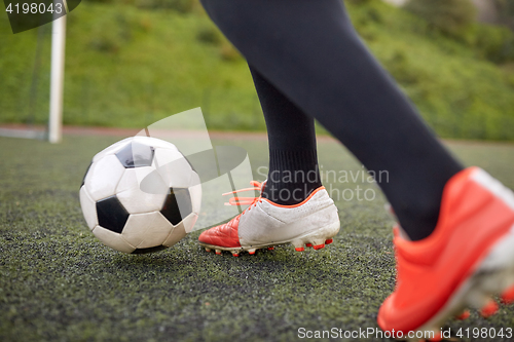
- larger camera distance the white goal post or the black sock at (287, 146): the white goal post
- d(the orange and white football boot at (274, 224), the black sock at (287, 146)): 154 millimeters
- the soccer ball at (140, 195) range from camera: 922 millimeters
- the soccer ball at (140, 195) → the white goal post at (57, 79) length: 3267 millimeters
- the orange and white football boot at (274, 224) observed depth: 955 millimeters
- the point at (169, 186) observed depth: 944 millimeters
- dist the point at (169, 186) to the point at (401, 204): 462 millimeters
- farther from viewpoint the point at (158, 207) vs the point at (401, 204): the point at (158, 207)
